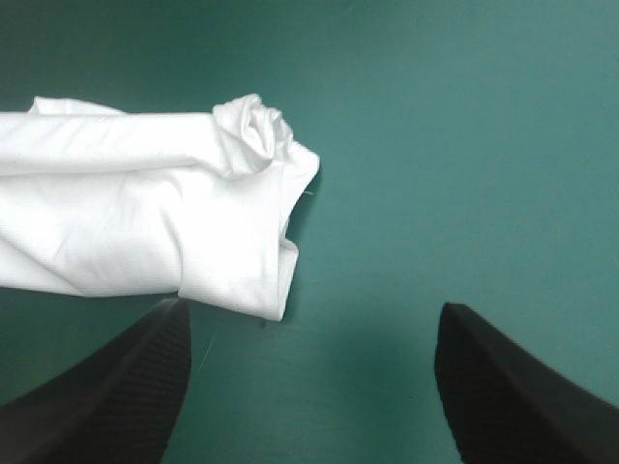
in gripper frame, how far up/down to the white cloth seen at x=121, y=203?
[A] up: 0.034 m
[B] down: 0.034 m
B
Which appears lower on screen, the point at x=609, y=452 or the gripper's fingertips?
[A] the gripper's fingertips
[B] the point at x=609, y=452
B
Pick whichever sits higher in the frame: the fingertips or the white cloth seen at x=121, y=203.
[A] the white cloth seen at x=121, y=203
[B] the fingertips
A
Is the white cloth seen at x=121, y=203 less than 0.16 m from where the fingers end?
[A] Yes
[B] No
B
